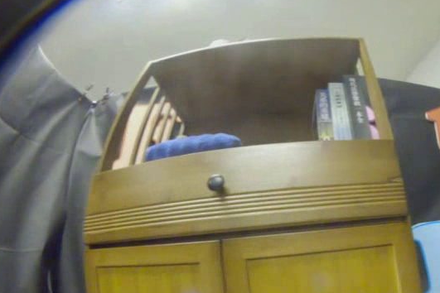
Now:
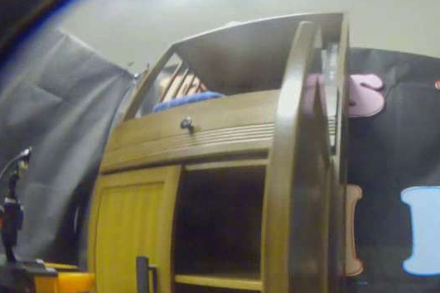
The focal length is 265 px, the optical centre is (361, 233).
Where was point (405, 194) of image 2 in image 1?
[414, 231]
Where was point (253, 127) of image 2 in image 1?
[314, 191]
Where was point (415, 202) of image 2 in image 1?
[424, 238]
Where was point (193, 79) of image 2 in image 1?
[169, 110]
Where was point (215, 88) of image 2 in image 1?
[192, 121]
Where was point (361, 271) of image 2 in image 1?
out of view
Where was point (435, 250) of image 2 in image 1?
out of view
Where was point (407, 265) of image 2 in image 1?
out of view
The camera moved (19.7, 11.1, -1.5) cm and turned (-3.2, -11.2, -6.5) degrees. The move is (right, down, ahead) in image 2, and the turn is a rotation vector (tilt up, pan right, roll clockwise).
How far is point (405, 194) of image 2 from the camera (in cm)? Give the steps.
Same point in image 1: (414, 231)
Lens distortion: too large to triangulate
Depth by eye ≈ 81.2 cm
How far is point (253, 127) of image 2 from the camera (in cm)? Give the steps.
Same point in image 1: (314, 191)
Lens distortion: too large to triangulate
Depth by eye ≈ 39.5 cm
